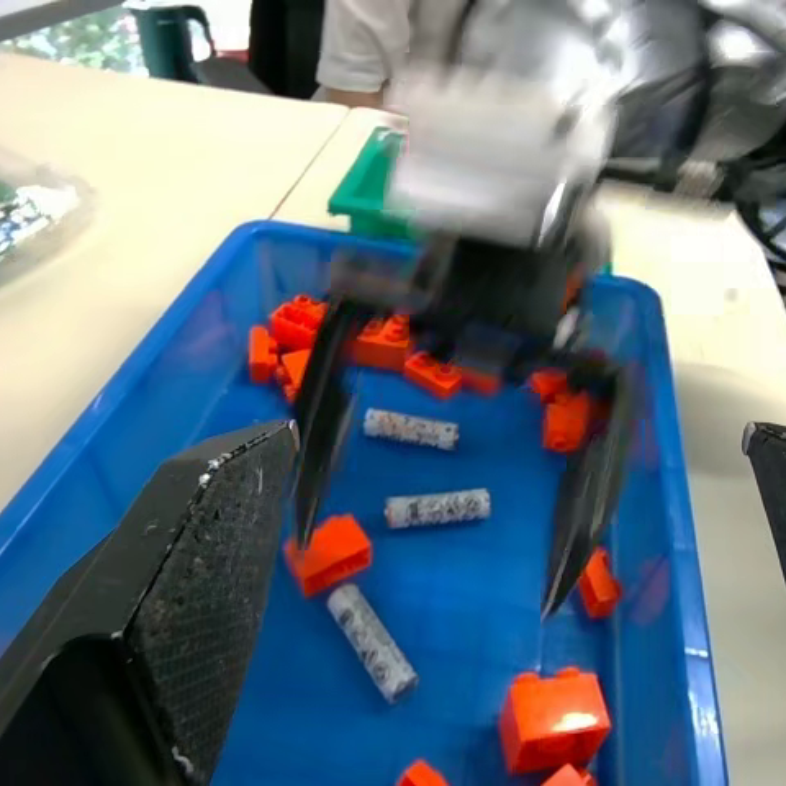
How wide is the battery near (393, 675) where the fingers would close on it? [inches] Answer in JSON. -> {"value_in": 0.6}
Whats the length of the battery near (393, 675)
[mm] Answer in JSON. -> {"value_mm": 46}
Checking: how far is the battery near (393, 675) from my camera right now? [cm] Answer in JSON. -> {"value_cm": 23.1}
